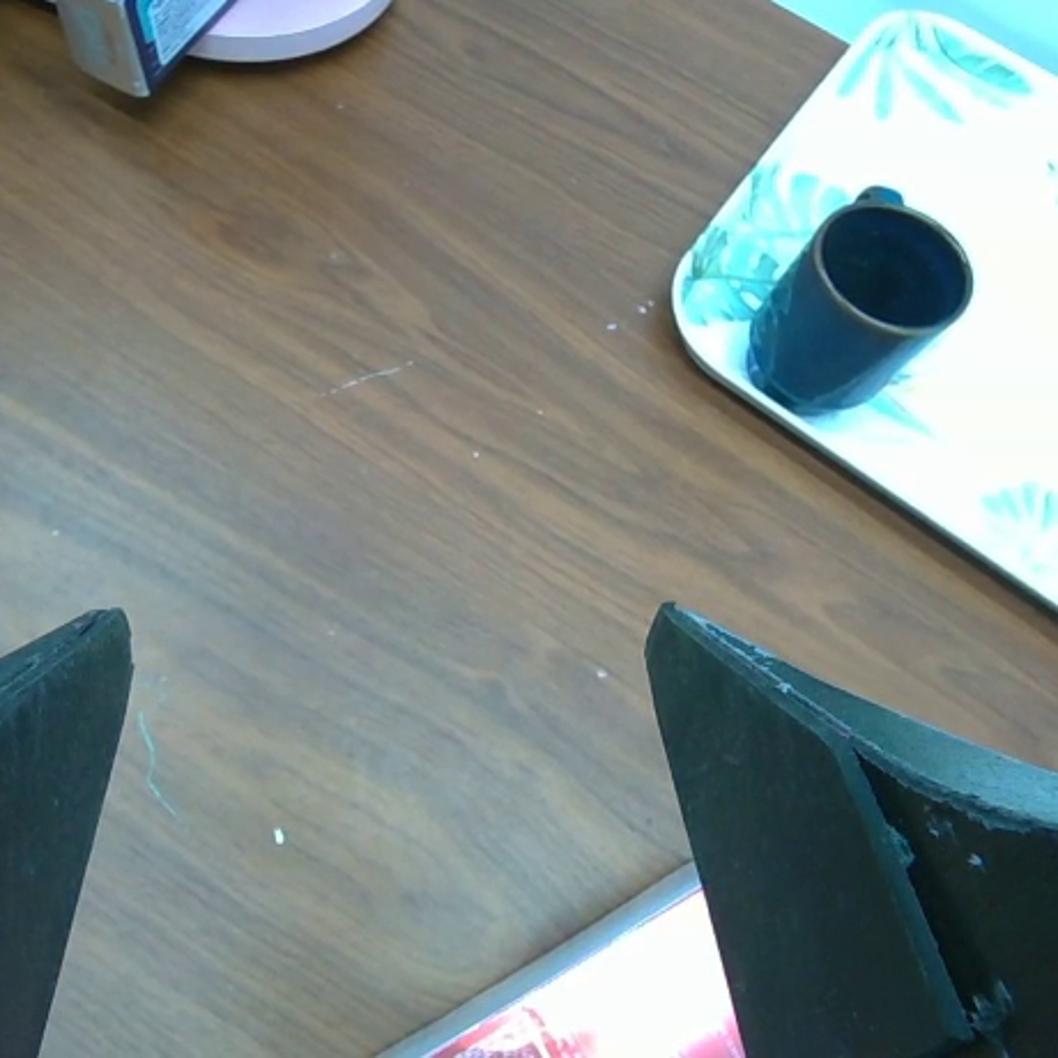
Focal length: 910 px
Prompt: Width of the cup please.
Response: 2.4 inches.

